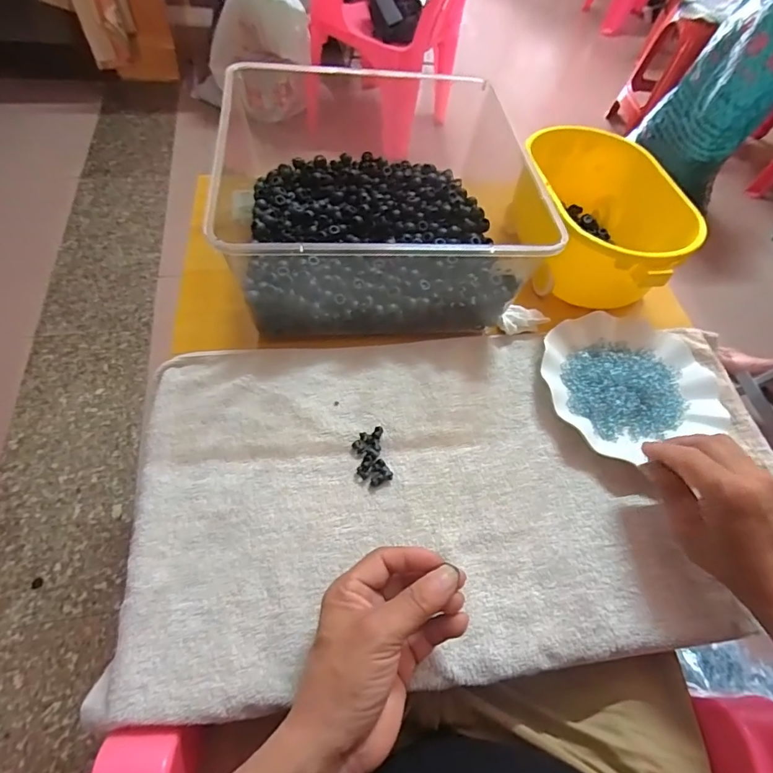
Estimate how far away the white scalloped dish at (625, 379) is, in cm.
48.2
